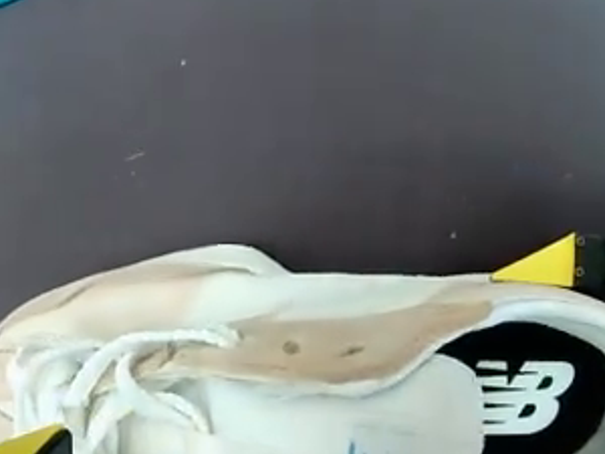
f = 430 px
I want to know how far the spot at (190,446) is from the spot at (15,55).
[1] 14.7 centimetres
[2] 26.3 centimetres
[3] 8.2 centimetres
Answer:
2
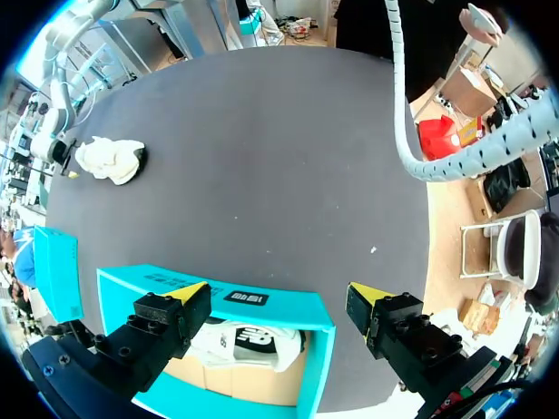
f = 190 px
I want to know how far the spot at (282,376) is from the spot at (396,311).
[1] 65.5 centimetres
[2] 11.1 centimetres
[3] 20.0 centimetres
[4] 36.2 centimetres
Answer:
4
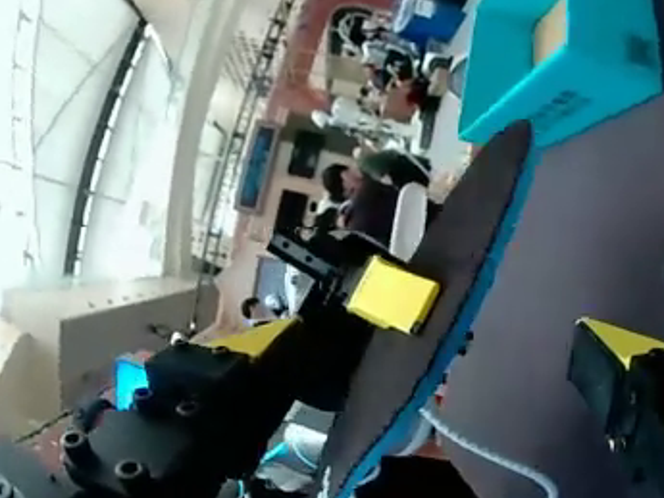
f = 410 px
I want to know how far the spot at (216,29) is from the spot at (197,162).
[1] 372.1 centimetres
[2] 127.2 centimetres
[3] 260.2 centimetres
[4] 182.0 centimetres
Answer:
3
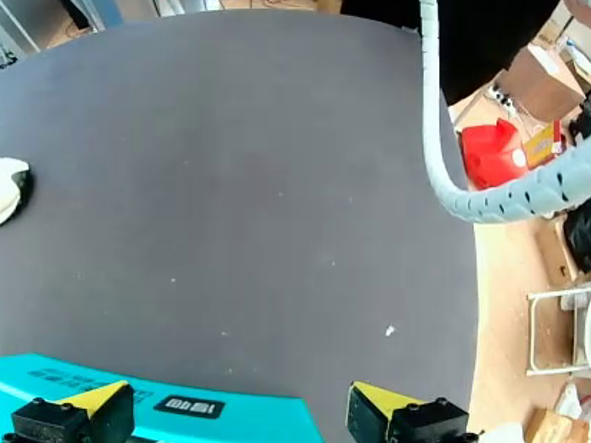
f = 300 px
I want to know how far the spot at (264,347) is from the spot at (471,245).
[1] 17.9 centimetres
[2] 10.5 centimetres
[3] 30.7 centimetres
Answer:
3
